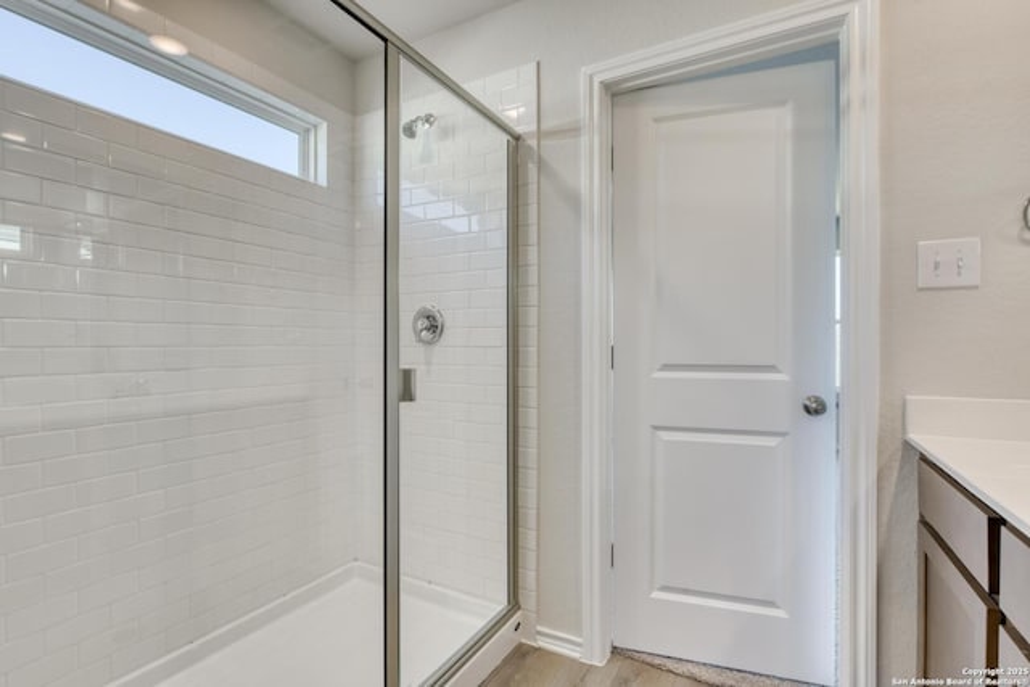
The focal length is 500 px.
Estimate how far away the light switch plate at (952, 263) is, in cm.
127.7
